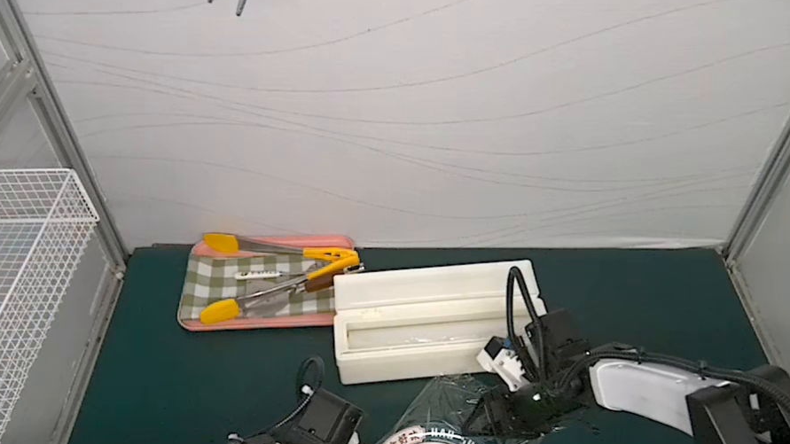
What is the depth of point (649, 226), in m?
1.236
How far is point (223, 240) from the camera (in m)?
1.230
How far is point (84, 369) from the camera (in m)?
1.110
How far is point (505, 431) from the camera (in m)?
0.856
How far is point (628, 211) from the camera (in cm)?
121.2
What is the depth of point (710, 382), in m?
0.588
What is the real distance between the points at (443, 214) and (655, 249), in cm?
43.2
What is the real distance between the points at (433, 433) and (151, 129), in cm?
65.6
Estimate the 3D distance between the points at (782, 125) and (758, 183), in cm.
11.1
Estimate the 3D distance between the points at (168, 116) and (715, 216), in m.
0.985
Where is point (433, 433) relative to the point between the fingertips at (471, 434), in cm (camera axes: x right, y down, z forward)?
-5.6, 0.0, 0.8
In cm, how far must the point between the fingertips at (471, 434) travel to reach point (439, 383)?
11.0
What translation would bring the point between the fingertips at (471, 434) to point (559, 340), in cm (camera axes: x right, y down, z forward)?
9.9, -14.5, -13.2
